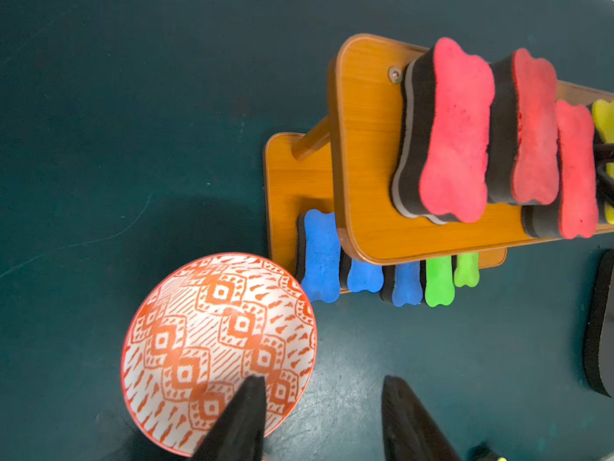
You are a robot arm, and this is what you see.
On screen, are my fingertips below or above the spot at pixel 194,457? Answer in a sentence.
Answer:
The fingertips appear above the spot at pixel 194,457 in the picture.
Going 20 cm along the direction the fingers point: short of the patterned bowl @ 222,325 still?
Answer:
no
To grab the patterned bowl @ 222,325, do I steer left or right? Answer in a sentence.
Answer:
To center on the patterned bowl @ 222,325, the arm must translate left.
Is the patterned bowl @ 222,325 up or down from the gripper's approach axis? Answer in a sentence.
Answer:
To aim directly at the patterned bowl @ 222,325, the end effector must shift, in its own frame, down.
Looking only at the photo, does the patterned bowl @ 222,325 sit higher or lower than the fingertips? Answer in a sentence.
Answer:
In the photo, the patterned bowl @ 222,325 appears higher than the fingertips.
